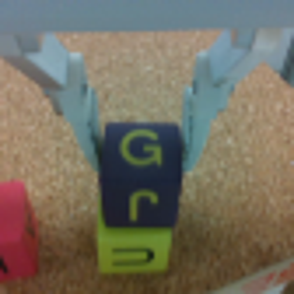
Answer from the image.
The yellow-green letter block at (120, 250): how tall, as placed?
3.5 cm
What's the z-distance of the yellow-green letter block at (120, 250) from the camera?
17.9 cm
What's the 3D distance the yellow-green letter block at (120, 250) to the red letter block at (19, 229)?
4.8 cm
